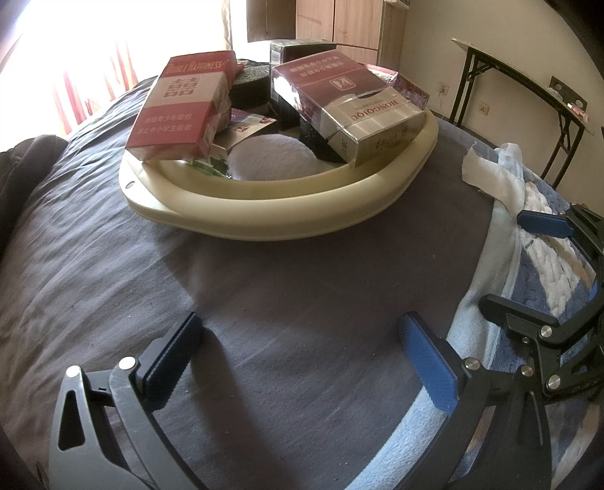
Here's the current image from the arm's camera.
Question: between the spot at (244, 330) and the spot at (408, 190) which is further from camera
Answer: The spot at (408, 190)

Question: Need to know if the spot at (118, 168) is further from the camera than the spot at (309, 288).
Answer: Yes

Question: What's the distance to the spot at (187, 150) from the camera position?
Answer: 11.0 centimeters

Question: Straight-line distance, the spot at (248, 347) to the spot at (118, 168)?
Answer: 21.7 centimeters

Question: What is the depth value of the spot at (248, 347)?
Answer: 10.3 centimeters

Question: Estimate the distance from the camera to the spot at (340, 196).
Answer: 10.5 centimeters

